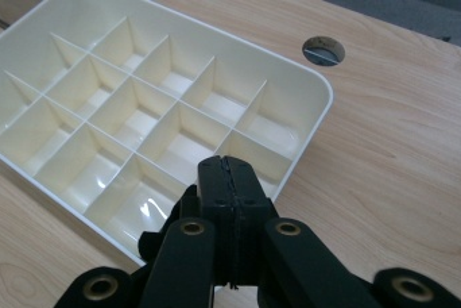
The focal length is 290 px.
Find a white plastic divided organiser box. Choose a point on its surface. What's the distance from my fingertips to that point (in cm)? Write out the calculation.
Where the fingertips would meet: at (219, 179), depth ≈ 11.2 cm
White plastic divided organiser box: at (204, 91), depth ≈ 30.8 cm
Forward = object depth - fingertip depth = 30.8 - 11.2 = 19.6 cm
Right of the fingertips ≈ 0.0 cm
Down from the fingertips ≈ -8.1 cm
Distance = √(forward² + right² + down²) = √(19.6² + 0.0² + (-8.1)²) = 21.2 cm
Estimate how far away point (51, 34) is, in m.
0.314
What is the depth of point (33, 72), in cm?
31.7
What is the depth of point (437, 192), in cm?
26.9
